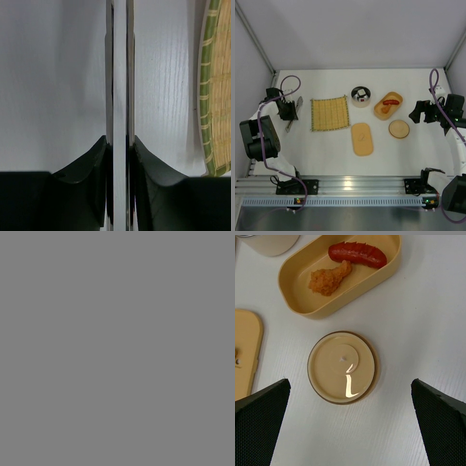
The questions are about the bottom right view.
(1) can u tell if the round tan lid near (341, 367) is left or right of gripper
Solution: left
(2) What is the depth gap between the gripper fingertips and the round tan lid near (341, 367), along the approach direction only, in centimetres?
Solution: 10.2 centimetres
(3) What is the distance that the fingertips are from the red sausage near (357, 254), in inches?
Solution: 8.7 inches
